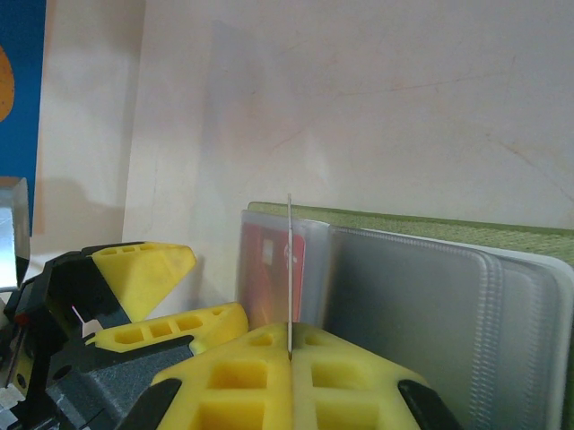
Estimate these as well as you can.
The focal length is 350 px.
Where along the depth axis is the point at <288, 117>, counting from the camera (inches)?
6.6 in.

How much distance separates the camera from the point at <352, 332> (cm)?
11.1 cm.

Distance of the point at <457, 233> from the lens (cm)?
9.1 cm.

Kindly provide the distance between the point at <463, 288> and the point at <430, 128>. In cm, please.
4.7 cm.

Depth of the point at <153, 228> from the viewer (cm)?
39.0 cm.

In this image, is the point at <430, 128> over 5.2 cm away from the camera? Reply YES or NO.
YES.

